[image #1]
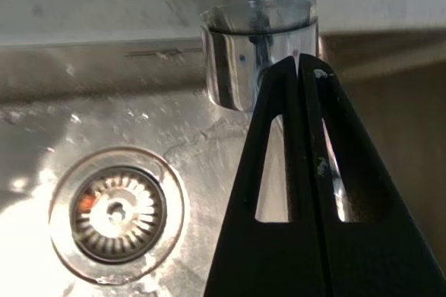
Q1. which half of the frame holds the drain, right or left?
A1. left

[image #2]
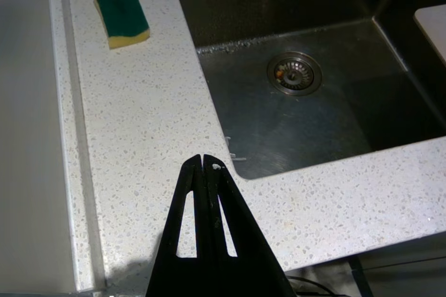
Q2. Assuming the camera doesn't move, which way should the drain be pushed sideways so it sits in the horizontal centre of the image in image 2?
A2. left

